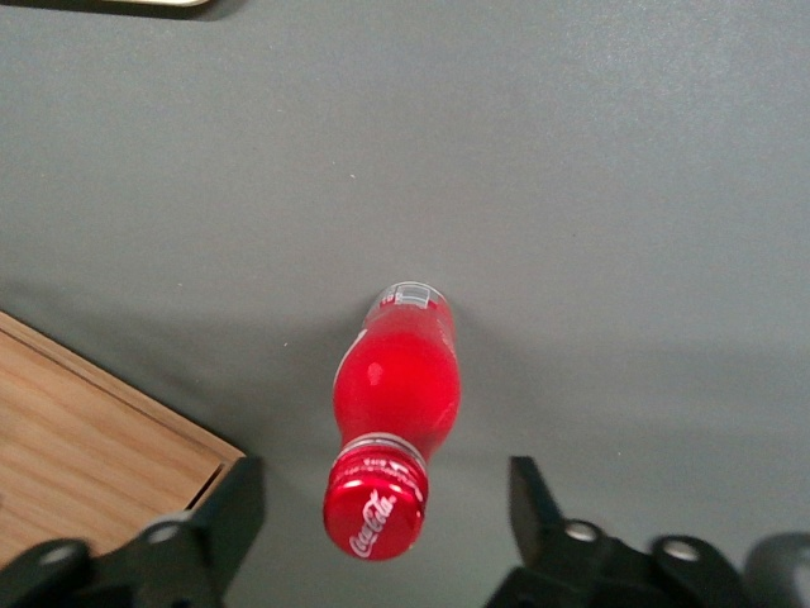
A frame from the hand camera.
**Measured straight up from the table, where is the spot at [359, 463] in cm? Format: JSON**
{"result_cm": 17.3}

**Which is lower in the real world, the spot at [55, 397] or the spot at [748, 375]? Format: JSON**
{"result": "spot at [748, 375]"}

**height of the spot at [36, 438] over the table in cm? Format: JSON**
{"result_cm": 7.9}

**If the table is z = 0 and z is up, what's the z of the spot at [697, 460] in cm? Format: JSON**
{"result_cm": 0.0}

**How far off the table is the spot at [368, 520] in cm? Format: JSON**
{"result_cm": 18.2}

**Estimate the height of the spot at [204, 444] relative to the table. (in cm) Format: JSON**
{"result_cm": 1.9}

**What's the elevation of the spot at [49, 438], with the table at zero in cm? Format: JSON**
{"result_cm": 7.5}

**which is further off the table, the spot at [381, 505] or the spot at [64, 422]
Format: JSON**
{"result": "spot at [381, 505]"}

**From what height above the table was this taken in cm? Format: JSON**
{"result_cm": 28.8}

